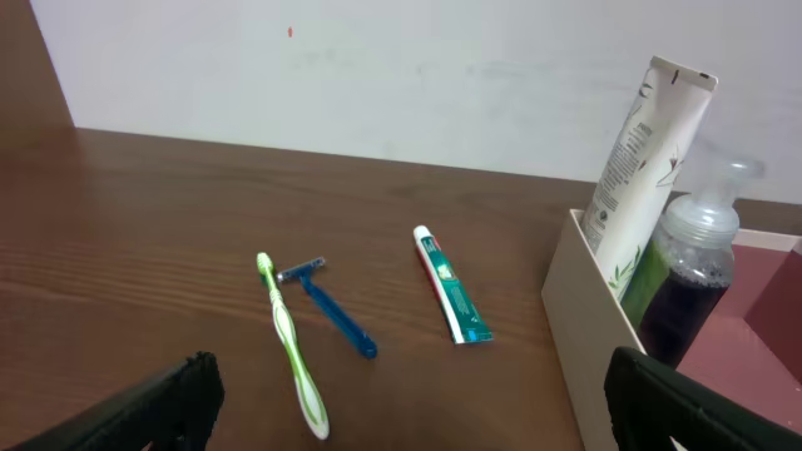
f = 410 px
<question>Suppose you trimmed away the right half of the picture. Would most of the white leaf-printed tube remain?</question>
<answer>No</answer>
<question>Sweeping your eyes across the image from right to left, which do you reach first, the toothpaste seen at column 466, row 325 or the bottle seen at column 681, row 282?</question>
<answer>The bottle</answer>
<question>If this photo were printed across a two-page spread, which page would the bottle seen at column 681, row 282 be on, right or left?</question>
<answer>Right</answer>
<question>Once the picture is rotated 180 degrees, which would have the larger top-origin y pixel value, the white leaf-printed tube or the toothpaste?</question>
<answer>The white leaf-printed tube</answer>
<question>Which direction, right or left, do you sweep the white leaf-printed tube to get it closer to the gripper, as the camera sees it?</question>
<answer>Left</answer>
